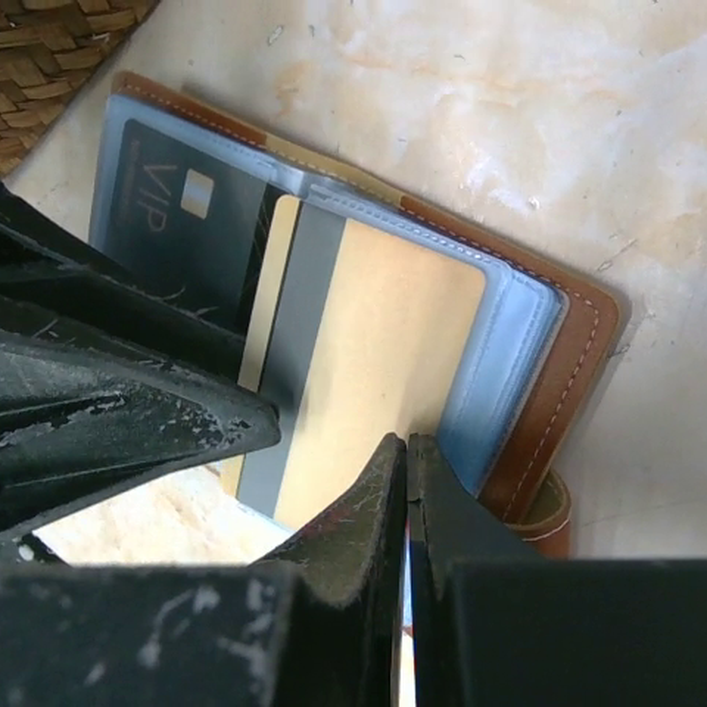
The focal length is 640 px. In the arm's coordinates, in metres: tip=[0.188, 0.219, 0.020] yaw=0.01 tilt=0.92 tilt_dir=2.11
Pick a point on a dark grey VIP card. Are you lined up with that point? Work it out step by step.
Dark grey VIP card: at (192, 206)
Spot straight below the gripper: (436, 436)
Offset right in the image: about -0.063 m
Offset up in the image: about 0.057 m
Image right, in the arm's axes = (cos(yaw), sin(yaw)) = (cos(0.01), sin(0.01)) = (1.000, 0.010)
Image up, in the arm's axes = (-sin(yaw), cos(yaw)) = (-0.010, 1.000)
Move = offset right * image right + offset up * image up = -0.063 * (1.000, 0.010) + 0.057 * (-0.010, 1.000) = (-0.064, 0.056) m
Target = tip + move = (0.188, 0.219) + (-0.064, 0.056) = (0.124, 0.275) m
Length of the move = sqrt((-0.064)^2 + 0.056^2) = 0.085 m
Lined up (within 0.02 m)? 0.085 >= 0.02, so no
